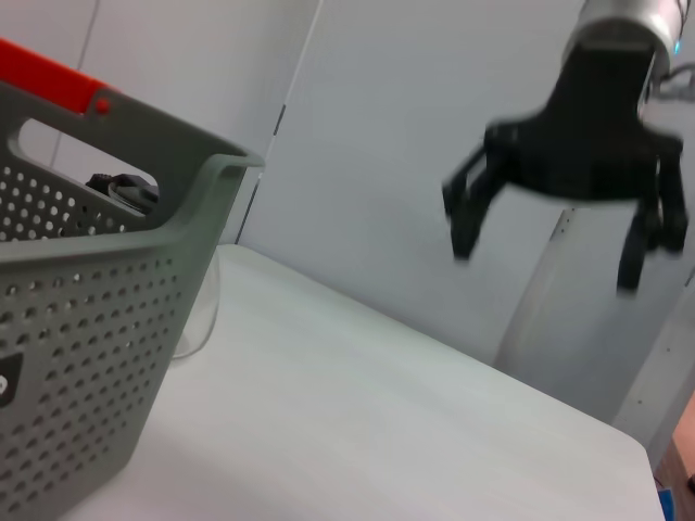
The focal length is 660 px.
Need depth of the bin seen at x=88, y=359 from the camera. Depth: 277 mm.
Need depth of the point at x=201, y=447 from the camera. Depth: 423 mm.
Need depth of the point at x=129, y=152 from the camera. Depth: 394 mm.
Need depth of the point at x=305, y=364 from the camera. Depth: 617 mm.
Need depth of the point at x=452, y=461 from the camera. Depth: 541 mm.
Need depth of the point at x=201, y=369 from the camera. Depth: 526 mm.
